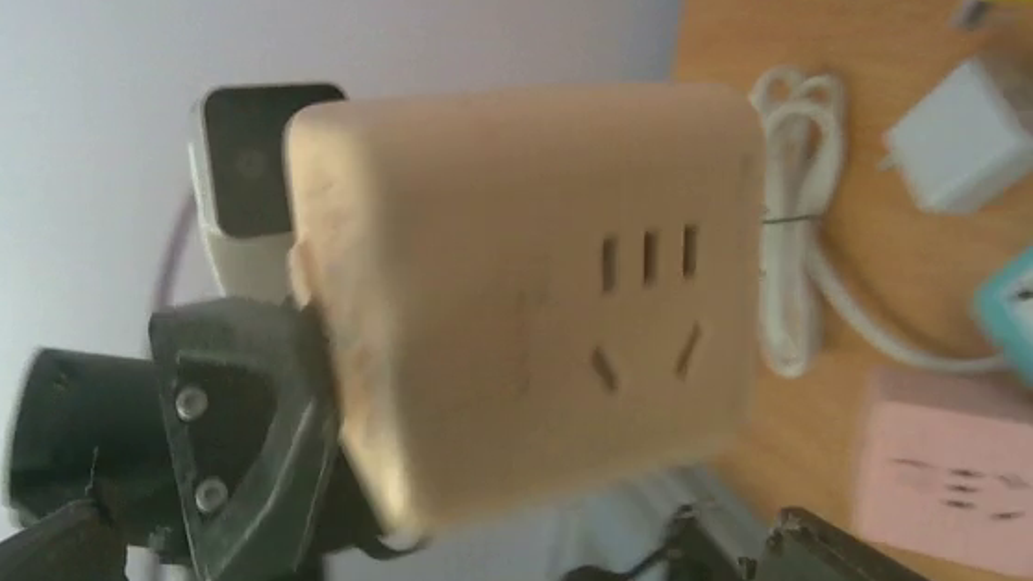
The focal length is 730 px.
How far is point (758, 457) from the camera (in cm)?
47.6
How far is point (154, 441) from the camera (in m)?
0.243
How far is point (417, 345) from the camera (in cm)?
8.4
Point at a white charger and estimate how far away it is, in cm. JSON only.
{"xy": [961, 147], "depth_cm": 30.6}
